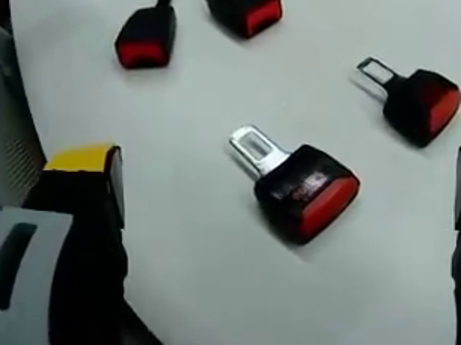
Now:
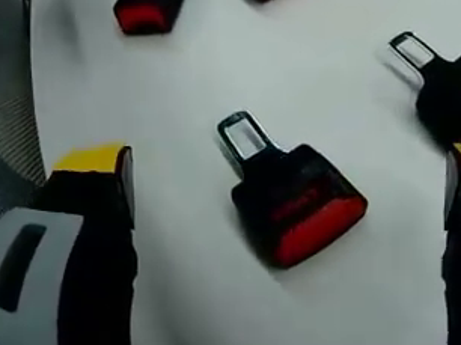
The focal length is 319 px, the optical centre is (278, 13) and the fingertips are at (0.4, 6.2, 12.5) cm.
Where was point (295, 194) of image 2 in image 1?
[305, 181]
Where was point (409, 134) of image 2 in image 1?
[380, 134]
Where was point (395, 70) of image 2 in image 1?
[363, 88]
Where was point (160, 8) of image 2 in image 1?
[158, 44]
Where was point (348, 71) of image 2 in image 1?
[327, 91]
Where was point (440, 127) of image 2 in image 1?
[405, 126]
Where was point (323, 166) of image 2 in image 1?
[323, 159]
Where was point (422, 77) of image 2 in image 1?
[386, 91]
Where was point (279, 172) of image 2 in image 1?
[287, 168]
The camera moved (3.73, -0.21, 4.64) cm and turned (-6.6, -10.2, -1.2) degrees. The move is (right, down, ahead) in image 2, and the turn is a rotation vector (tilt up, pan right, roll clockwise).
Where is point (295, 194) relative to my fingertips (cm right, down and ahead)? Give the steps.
Same point in image 1: (305, 181)
Lens distortion: large, but it has little effect on this depth
Corrected for the turn = (305, 181) rotated by (6.6, 10.2, 1.2) degrees = (358, 142)
Disparity in x = 358 - 295 = 63 px
Pixels from centre = 358 - 278 = 80 px
Depth = (focal length * move right - pixels from centre * move ahead) / disparity = (319 * 3.73 - 80 * 4.64) / 63 = (1189.87 - 371.2) / 63 = 818.67 / 63 = 13.0 cm
Right of the camera ≈ 0.8 cm
Down from the camera ≈ 8.4 cm
From the fingertips = (right, down, depth) - fingertips = (0.8, 8.4, 13.0) - (0.4, 6.2, 12.5) = (0.4, 2.2, 0.5) cm
If I closed now, would that point be between the fingertips? no
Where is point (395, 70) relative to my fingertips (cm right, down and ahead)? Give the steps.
Same point in image 1: (363, 88)
Lens distortion: too large to triangulate
Estimated depth ≈ 19.5 cm
Right of the camera ≈ 7.6 cm
Down from the camera ≈ 3.7 cm
From the fingertips = (right, down, depth) - fingertips = (7.6, 3.7, 19.5) - (0.4, 6.2, 12.5) = (7.2, -2.5, 7.0) cm
If I closed now, would that point be between the fingertips? no
